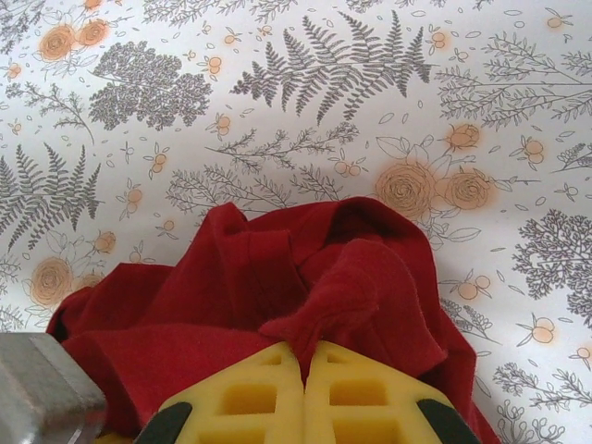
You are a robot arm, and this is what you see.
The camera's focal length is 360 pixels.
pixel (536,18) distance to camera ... 26.0 centimetres
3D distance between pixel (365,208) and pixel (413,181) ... 4.7 centimetres
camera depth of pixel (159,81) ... 31.8 centimetres
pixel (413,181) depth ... 25.2 centimetres
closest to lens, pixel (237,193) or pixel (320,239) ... Pixel (320,239)
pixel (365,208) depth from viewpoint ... 23.1 centimetres
